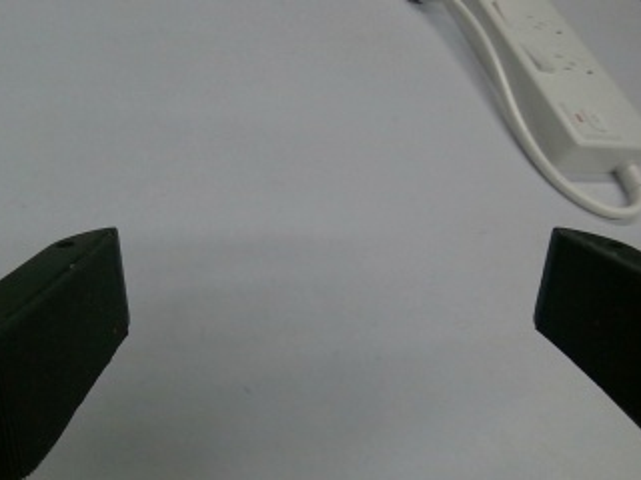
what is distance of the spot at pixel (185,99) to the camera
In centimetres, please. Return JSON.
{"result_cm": 19.9}
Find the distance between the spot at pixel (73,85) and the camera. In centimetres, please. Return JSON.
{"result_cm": 18.0}
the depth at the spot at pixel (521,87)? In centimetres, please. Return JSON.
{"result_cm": 28.9}
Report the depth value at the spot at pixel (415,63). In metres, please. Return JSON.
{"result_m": 0.288}
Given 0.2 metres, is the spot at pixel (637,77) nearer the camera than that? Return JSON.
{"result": false}
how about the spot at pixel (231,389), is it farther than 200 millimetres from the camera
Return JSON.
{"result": false}
